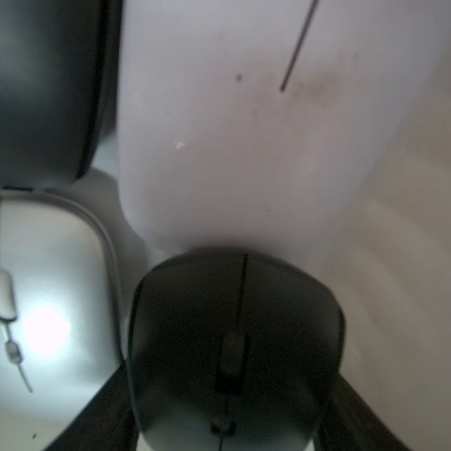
<question>The silver mouse located at (9, 297), left of the hand or right of it?</question>
<answer>left</answer>
<question>How far away does the silver mouse located at (9, 297) sit from the point where this was shot? A rough figure will do.</question>
<answer>7 cm</answer>
